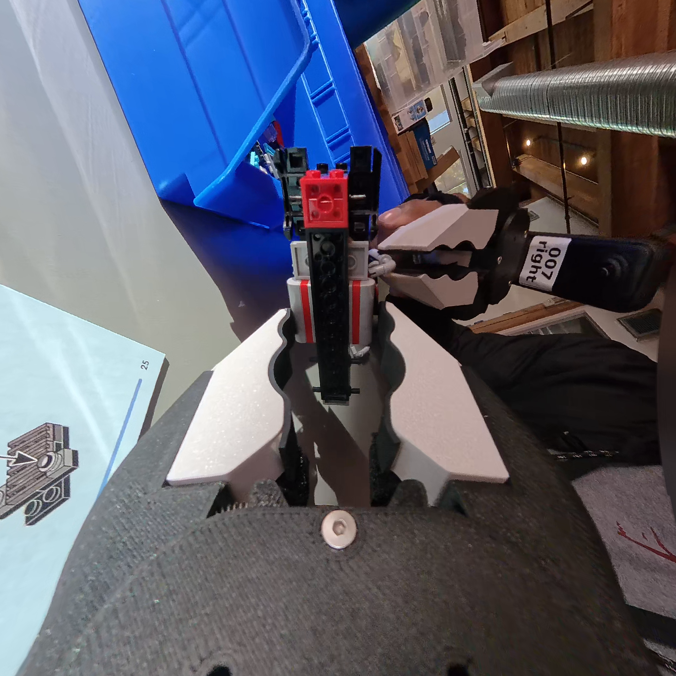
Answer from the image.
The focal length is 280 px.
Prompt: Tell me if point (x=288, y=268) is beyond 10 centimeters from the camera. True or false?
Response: true

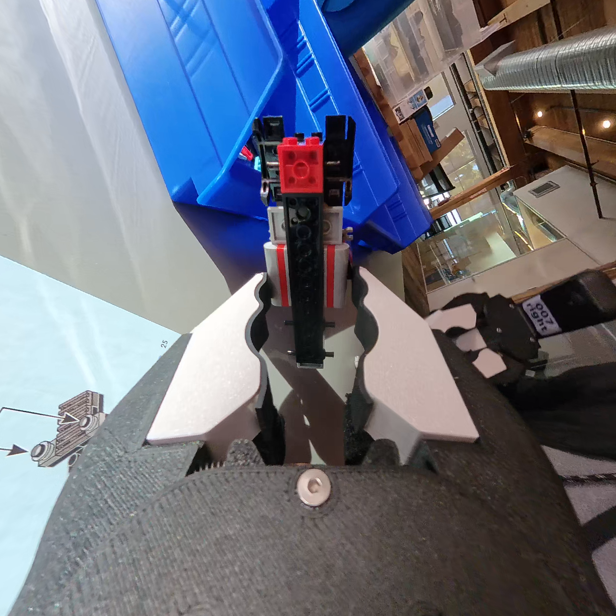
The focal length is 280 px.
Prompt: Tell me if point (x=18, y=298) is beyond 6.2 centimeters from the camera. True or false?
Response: true

